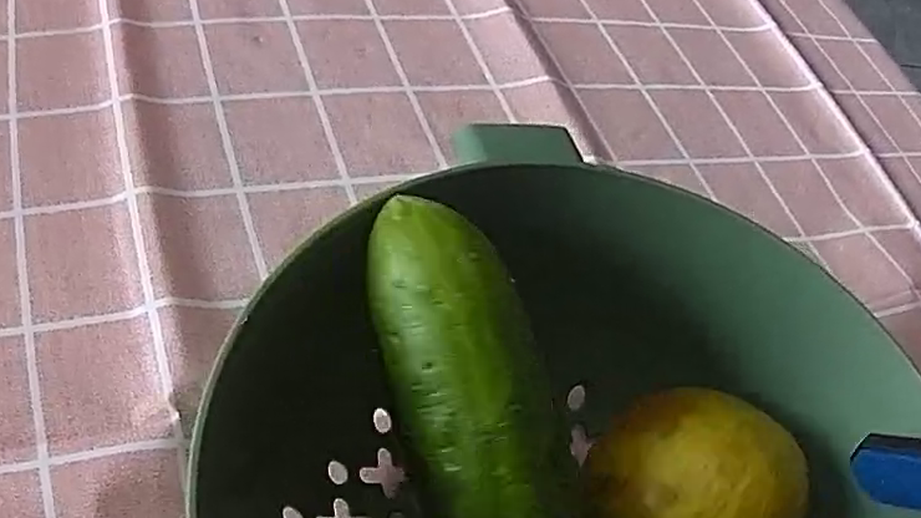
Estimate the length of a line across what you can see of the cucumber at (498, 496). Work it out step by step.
Physical size ~ 3.2 cm
Edges: (435, 510), (575, 480)
Size in the image = sqrt((575 - 435)**2 + (510 - 480)**2) = 143 px
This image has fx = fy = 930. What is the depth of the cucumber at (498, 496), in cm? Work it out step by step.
Depth = focal length * physical size / size in the image = 930 * 3.2 / 143 = 20.8 cm
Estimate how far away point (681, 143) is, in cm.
39.3
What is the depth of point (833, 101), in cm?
44.8
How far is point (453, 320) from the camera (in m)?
0.202
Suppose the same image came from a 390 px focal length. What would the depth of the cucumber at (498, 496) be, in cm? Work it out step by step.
Depth = focal length * physical size / size in the image = 390 * 3.2 / 143 = 8.7 cm
